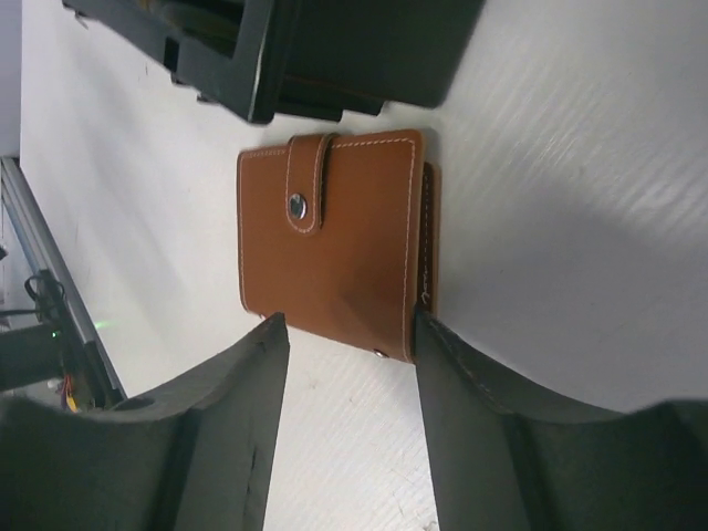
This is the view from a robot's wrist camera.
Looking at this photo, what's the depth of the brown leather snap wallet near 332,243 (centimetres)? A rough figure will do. 16 cm.
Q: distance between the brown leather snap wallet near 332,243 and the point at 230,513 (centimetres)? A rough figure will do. 10 cm.
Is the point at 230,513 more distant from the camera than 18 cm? Nope.
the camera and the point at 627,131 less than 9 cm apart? Nope.
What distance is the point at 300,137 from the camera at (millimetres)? 163 mm.
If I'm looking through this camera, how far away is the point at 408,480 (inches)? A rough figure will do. 7 in.
